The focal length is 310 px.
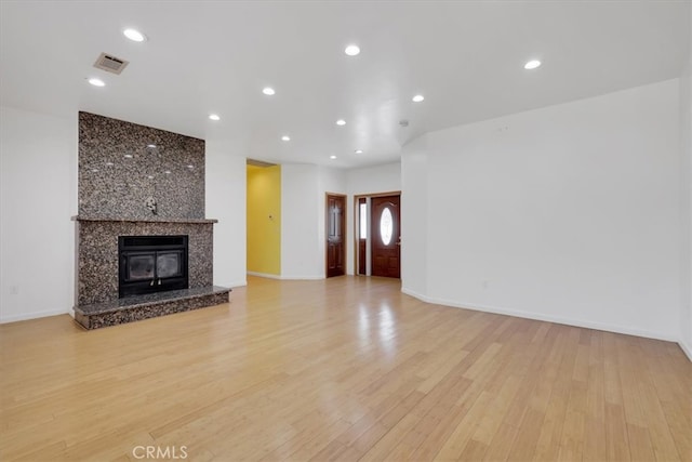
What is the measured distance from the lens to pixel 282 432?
191cm

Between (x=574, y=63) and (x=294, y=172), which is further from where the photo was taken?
(x=294, y=172)

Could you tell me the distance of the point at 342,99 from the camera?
3.94 m

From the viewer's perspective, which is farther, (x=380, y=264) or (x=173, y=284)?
(x=380, y=264)

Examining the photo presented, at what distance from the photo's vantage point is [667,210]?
3.47 meters

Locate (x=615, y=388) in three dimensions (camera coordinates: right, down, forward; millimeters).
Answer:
(2104, 1231, 2443)

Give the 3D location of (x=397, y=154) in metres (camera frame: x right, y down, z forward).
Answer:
(1.13, -1.69, 6.89)

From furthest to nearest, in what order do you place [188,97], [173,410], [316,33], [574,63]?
[188,97] > [574,63] > [316,33] > [173,410]

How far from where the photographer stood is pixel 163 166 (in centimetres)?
531

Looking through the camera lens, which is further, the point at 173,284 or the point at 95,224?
the point at 173,284

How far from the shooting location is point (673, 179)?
3.46m

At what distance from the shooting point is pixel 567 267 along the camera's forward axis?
403 cm

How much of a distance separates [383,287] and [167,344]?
4348 millimetres

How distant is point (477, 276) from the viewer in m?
4.77

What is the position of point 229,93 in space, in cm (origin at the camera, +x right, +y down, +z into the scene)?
(-141, -167, 381)

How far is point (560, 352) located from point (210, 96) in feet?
16.0

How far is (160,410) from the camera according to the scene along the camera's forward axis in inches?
84.6

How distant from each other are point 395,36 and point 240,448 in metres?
3.17

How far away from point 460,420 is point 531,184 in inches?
136

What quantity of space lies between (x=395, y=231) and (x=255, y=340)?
5.12m

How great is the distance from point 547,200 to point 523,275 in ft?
3.48

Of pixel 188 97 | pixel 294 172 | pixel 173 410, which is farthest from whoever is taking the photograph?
pixel 294 172

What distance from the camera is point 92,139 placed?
4.52m
